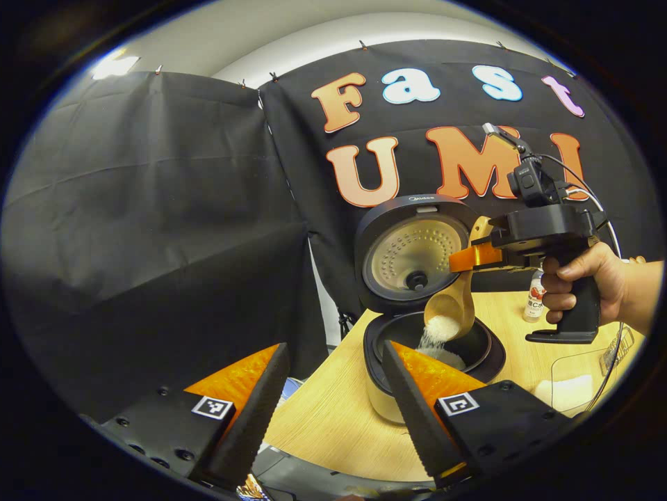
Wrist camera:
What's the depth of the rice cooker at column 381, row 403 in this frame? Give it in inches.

10.6 in

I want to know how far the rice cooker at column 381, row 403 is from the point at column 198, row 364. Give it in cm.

61.4 cm

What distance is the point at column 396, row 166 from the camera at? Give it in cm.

76.9 cm

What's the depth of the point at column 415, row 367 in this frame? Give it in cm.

10.5 cm

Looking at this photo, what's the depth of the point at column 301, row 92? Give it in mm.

854 mm

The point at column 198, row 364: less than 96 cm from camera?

Yes

